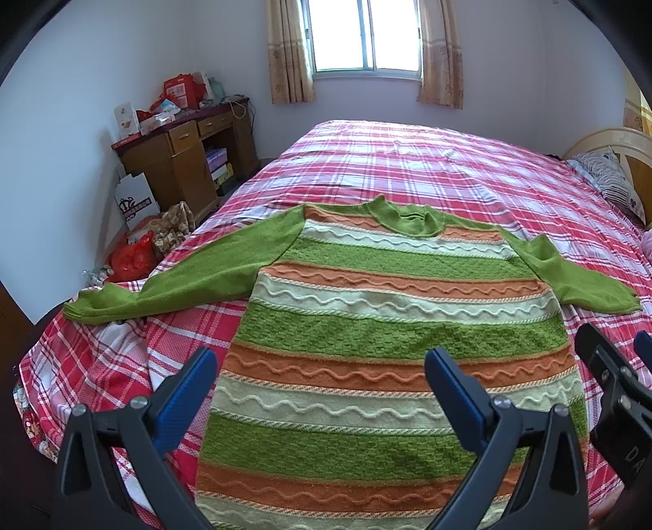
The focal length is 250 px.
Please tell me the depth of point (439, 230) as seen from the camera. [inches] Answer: Approx. 14.7 in.
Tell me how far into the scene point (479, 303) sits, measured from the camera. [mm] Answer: Approx. 260 mm.
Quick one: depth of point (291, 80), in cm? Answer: Approx. 161.0 cm.
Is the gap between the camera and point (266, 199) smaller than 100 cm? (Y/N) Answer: Y.
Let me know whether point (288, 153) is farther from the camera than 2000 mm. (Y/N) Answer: N.
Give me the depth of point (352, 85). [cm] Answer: Approx. 164.6 cm.
